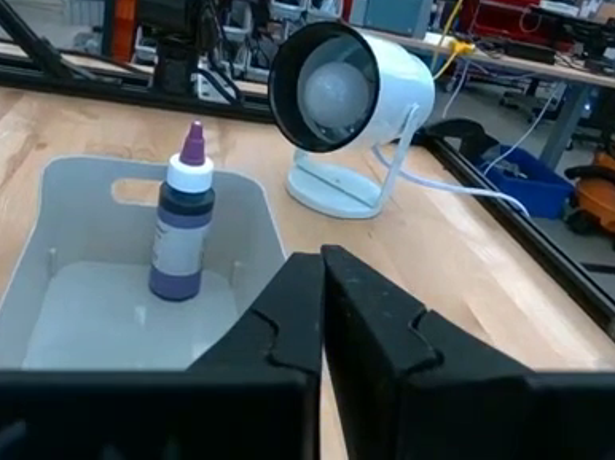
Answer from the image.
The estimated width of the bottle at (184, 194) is 3.2 centimeters.
